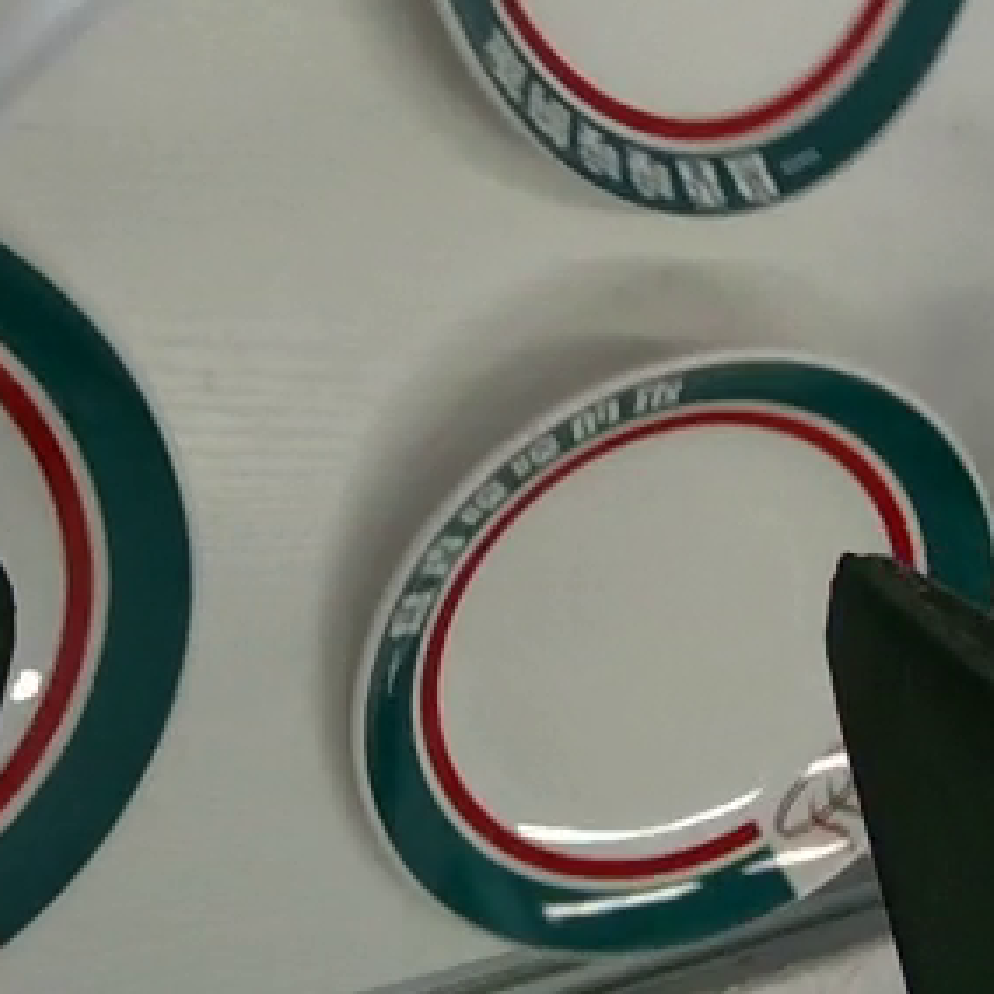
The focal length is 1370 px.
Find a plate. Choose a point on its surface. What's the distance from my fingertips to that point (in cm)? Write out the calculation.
Where the fingertips would meet: at (414, 582), depth ≈ 14.9 cm
Plate: at (603, 764), depth ≈ 42.7 cm
Ahead = object depth − fingertip depth = 42.7 − 14.9 = 27.8 cm
Right of the fingertips ≈ 4.8 cm
Down from the fingertips ≈ 8.7 cm
Straight-line distance = √(ahead² + right² + down²) = √(27.8² + 4.8² + 8.7²) = 29.5 cm
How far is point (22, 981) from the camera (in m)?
0.337
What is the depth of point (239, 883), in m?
0.364
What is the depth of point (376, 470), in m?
0.353
